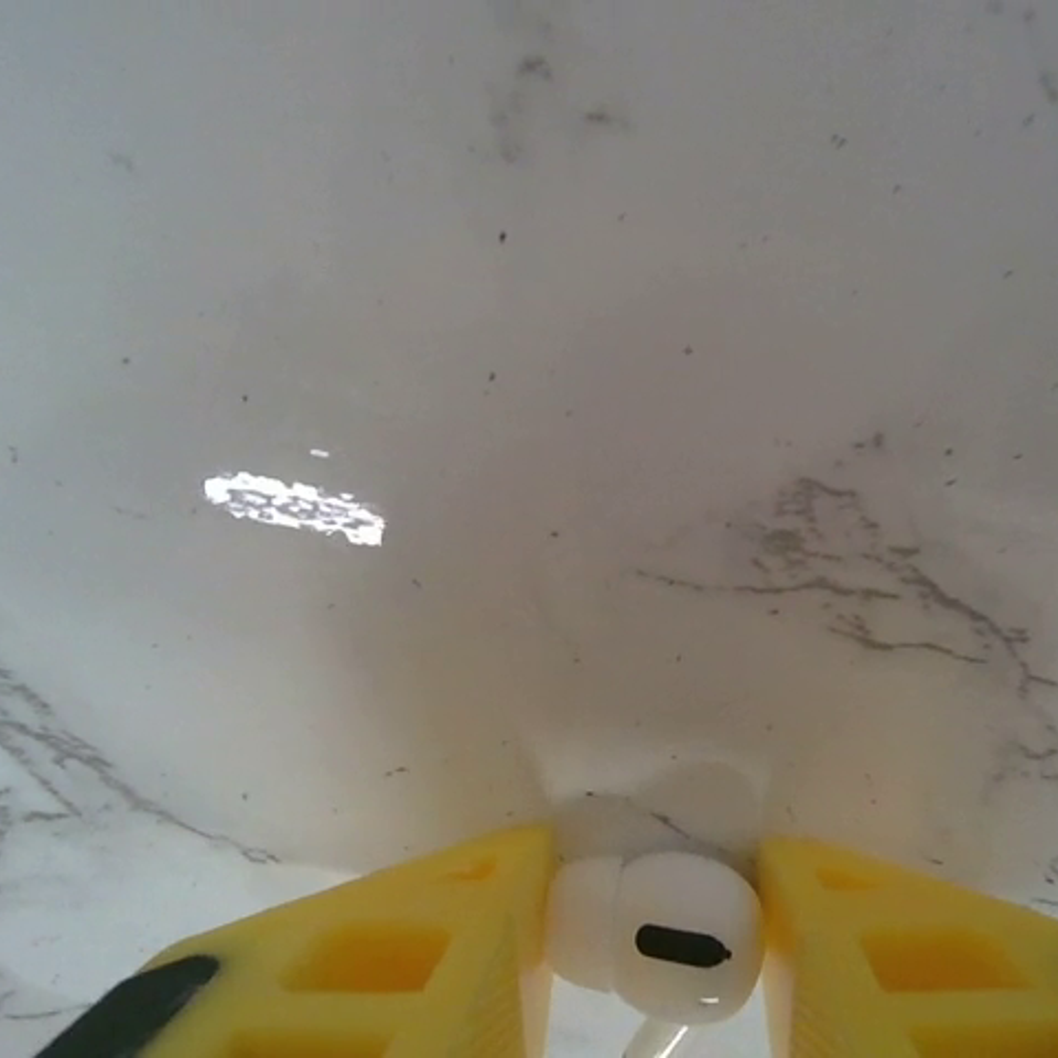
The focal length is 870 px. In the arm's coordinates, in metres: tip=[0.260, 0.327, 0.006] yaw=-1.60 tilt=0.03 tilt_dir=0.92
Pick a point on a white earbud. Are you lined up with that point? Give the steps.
White earbud: pixel (660, 937)
Spot straight below the gripper: (658, 866)
Error right in the image ≈ 0.001 m
Error up in the image ≈ 0.004 m
Image right, in the arm's axes = (cos(yaw), sin(yaw)) = (cos(-1.60), sin(-1.60)) = (-0.029, -1.000)
Image up, in the arm's axes = (-sin(yaw), cos(yaw)) = (1.000, -0.029)
Move = error right × image right + error up × image up = 0.001 × (-0.029, -1.000) + 0.004 × (1.000, -0.029) = (0.004, -0.001) m
Goal = tip + move = (0.260, 0.327) + (0.004, -0.001) = (0.264, 0.326) m
Length of the move = √(0.004² + (-0.001)²) = 0.004 m
Lined up (within 0.02 m)? 0.004 < 0.02, so yes
